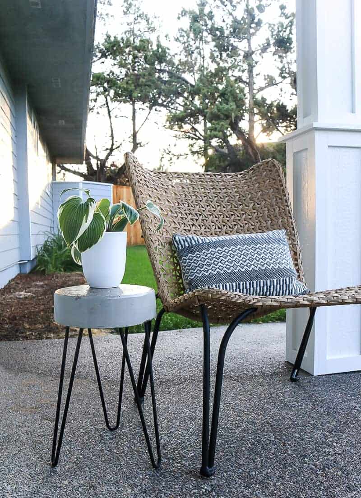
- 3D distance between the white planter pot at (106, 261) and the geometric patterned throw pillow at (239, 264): 0.56 meters
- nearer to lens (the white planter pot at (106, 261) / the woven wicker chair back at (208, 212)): the white planter pot
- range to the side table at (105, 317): 1.90 meters
